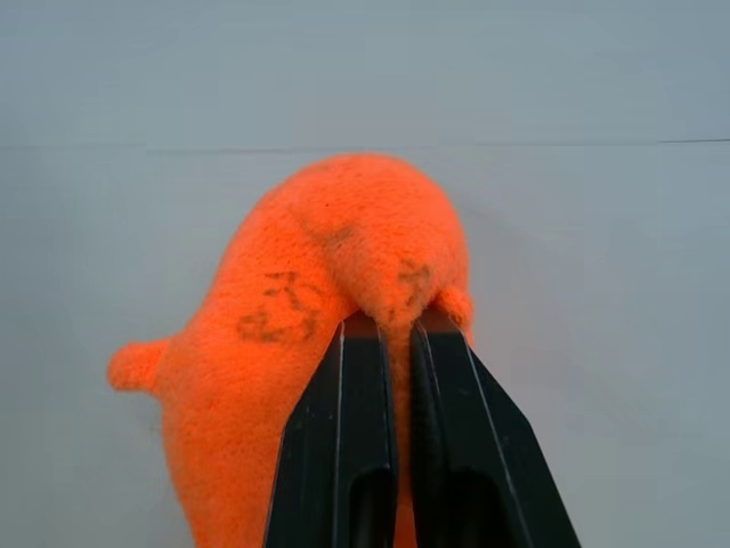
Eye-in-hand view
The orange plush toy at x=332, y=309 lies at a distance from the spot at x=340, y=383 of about 0.032 m.
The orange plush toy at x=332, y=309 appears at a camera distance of 0.100 m.
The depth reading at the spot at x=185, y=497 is 0.098 m.
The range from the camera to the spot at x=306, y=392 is 0.069 m.
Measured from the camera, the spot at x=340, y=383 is 0.069 m away.
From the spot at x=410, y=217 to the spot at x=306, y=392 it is 0.048 m.
